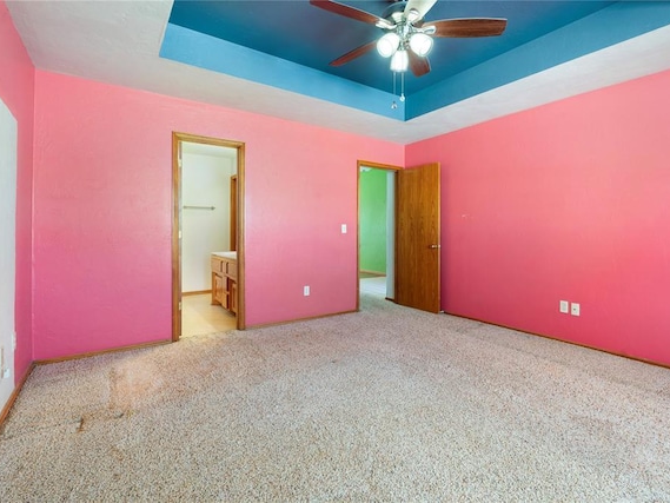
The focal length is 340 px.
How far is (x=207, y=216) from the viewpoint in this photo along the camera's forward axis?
19.9 ft

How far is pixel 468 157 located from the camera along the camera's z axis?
4.02m

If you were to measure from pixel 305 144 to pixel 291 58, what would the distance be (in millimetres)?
1052

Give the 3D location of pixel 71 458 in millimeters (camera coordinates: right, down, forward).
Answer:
(-1199, 945, 1582)

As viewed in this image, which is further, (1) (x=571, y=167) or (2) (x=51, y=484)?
(1) (x=571, y=167)

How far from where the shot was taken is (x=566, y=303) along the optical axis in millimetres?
3167

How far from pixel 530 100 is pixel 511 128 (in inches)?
15.2

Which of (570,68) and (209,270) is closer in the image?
(570,68)

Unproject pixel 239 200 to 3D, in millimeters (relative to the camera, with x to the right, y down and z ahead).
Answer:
(-1009, -541, 3628)

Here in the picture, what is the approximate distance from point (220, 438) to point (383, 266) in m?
6.98

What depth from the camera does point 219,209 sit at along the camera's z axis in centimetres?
617

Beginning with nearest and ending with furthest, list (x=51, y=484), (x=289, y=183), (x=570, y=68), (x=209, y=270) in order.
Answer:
(x=51, y=484) < (x=570, y=68) < (x=289, y=183) < (x=209, y=270)

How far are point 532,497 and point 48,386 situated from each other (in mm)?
2875

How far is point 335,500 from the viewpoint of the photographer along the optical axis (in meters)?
1.31

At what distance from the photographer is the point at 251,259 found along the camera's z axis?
3.71 m

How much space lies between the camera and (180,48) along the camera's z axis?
2.59 metres

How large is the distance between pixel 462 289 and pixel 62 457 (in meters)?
3.85

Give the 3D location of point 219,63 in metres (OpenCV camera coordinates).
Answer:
(-0.92, -1.52, 2.75)

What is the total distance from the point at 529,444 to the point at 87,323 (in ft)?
10.9

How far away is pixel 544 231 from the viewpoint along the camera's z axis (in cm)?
333

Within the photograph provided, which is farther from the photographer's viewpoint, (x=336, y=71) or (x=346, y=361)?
(x=336, y=71)

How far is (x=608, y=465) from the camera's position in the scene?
4.79 ft

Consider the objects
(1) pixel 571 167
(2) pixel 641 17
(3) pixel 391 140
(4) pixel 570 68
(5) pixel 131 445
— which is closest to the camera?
(5) pixel 131 445
